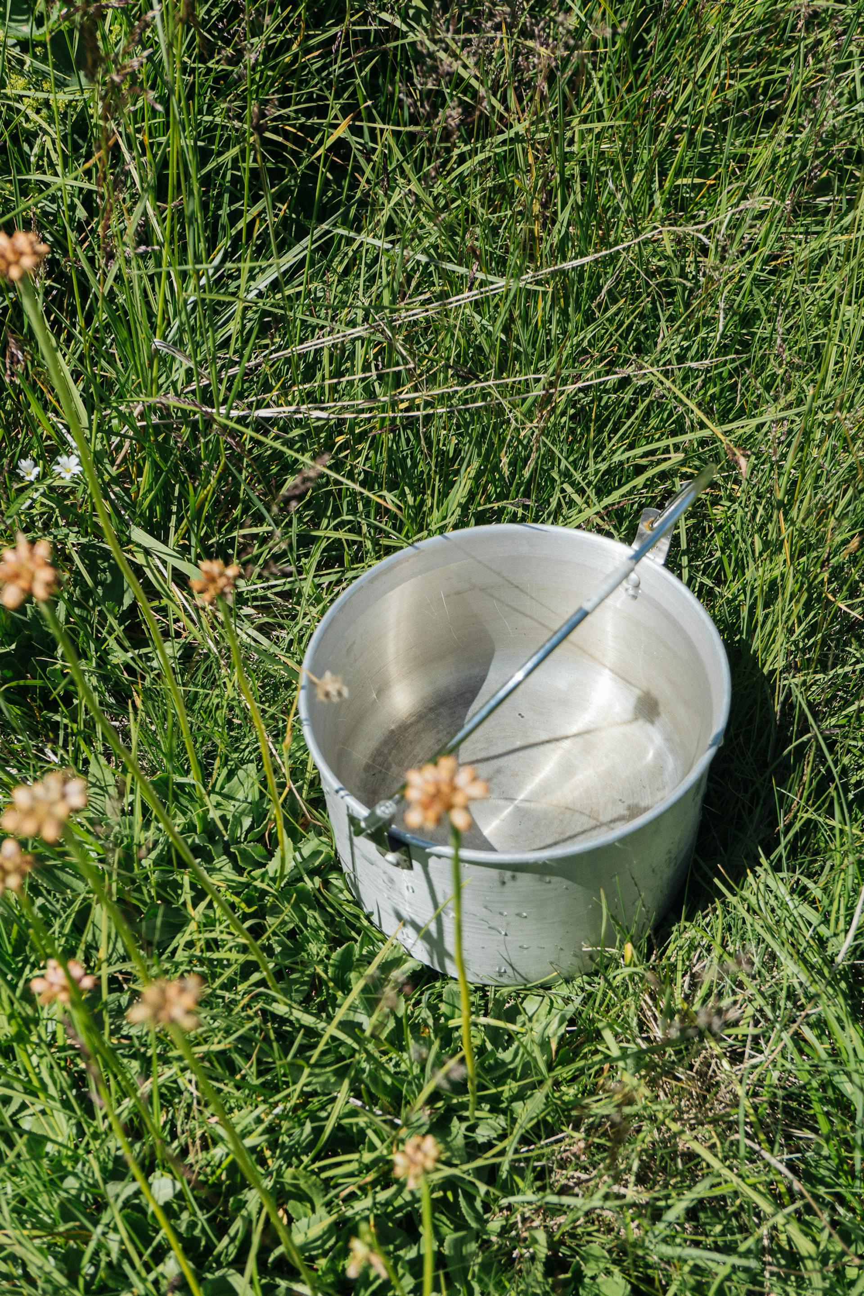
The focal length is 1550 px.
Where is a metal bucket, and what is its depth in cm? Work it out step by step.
Position in the image: (533, 754)
Edge pixels: (497, 525), (544, 980)
Span in the image = √((544 − 497)² + (980 − 525)²) = 457 px
True span ≈ 27.0 cm
Distance from the camera = focal length × true span / span in the image = 1550 × 27.0 / 457 = 91.6 cm
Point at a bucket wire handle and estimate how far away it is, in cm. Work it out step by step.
Position in the image: (555, 641)
Edge pixels: (363, 835), (715, 464)
Span in the image = √((715 − 363)² + (835 − 464)²) = 511 px
True span ≈ 27.8 cm
Distance from the camera = focal length × true span / span in the image = 1550 × 27.8 / 511 = 84.3 cm
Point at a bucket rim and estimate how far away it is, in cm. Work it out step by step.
Position in the image: (574, 845)
Edge pixels: (302, 697), (726, 713)
Span in the image = √((726 − 302)² + (713 − 697)²) = 424 px
True span ≈ 20.3 cm
Distance from the camera = focal length × true span / span in the image = 1550 × 20.3 / 424 = 74.2 cm
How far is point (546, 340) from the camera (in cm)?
99.4
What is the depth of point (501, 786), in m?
0.956
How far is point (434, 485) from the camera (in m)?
0.981
